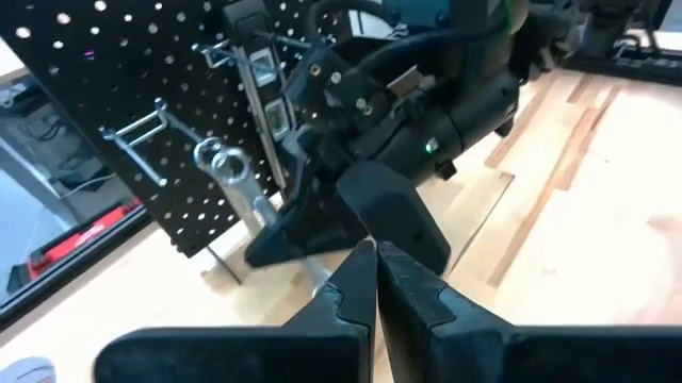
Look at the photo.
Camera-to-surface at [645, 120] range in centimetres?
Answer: Approx. 44.9 centimeters
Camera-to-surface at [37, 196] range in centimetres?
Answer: Approx. 172.9 centimeters
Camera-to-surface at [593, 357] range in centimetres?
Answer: Approx. 3.6 centimeters
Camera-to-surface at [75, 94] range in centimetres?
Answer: Approx. 25.2 centimeters
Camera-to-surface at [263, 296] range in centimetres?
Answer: Approx. 36.1 centimeters
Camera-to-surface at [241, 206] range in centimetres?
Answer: Approx. 27.6 centimeters
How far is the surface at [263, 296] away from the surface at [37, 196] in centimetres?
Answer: Approx. 200.9 centimeters
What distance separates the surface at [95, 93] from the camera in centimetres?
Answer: Approx. 26.1 centimeters
